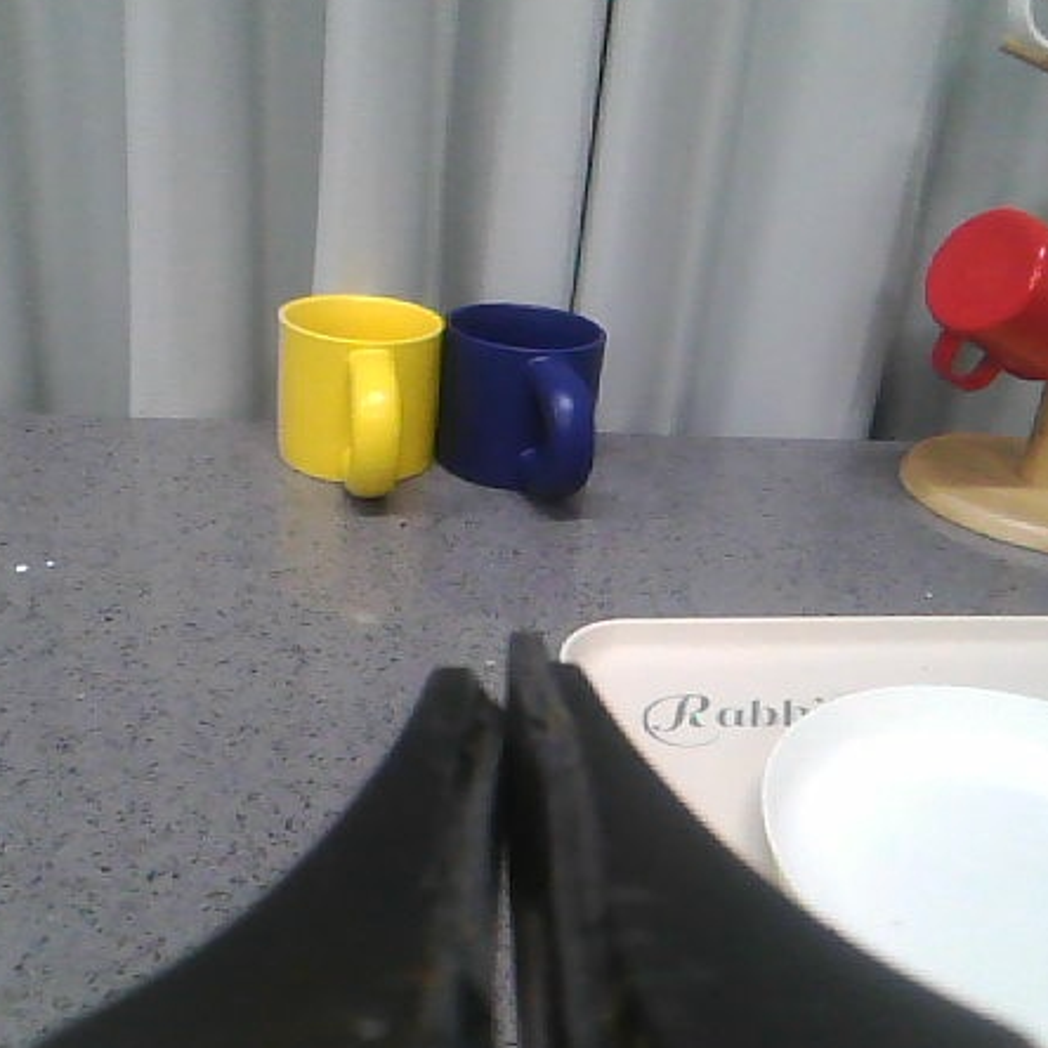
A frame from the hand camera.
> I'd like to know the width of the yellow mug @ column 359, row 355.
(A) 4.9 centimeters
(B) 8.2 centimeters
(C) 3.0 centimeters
(B) 8.2 centimeters
